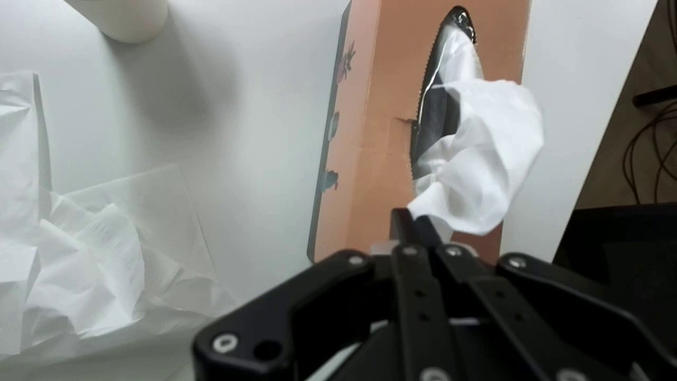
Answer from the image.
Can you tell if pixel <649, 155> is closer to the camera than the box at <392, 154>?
no

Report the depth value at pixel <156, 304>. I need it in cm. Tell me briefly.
The distance from the camera to pixel <156, 304> is 27.2 cm.

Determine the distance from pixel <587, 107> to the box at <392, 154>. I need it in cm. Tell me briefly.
The direct distance between pixel <587, 107> and the box at <392, 154> works out to 33.4 cm.

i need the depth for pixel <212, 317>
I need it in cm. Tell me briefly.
From the lens, pixel <212, 317> is about 29.6 cm away.

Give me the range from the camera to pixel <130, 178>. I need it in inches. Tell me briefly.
Along the camera's viewing axis, pixel <130, 178> is 12.9 in out.

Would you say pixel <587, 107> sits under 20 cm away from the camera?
no

